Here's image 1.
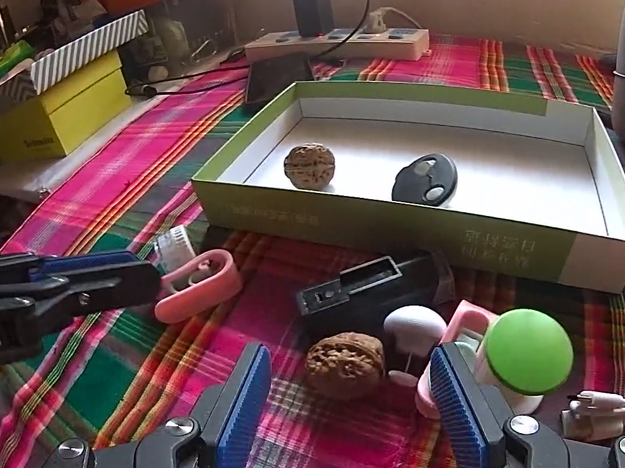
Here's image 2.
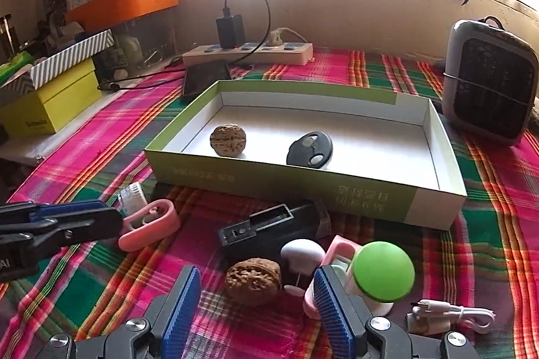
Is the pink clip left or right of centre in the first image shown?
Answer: left
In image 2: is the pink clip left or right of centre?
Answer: left
